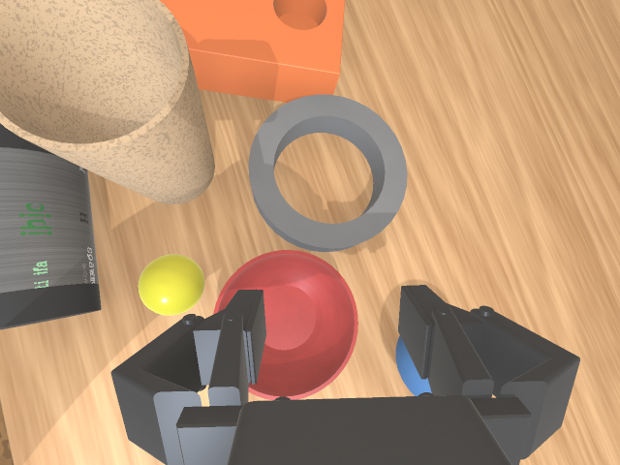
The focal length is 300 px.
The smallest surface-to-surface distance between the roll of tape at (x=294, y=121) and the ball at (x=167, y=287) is 5.1 cm.
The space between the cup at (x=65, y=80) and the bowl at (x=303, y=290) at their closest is 5.7 cm.
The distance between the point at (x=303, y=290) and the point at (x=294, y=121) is 11.4 cm.
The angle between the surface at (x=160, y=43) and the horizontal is 86 degrees.
